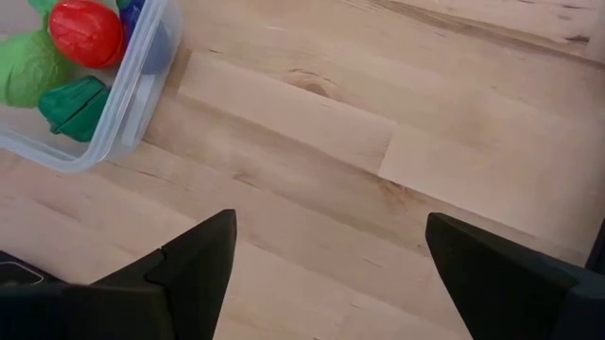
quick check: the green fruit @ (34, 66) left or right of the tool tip left
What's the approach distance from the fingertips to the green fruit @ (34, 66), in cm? 16.9 centimetres
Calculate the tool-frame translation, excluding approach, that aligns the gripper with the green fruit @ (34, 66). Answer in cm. left 23.1 centimetres, up 4.9 centimetres
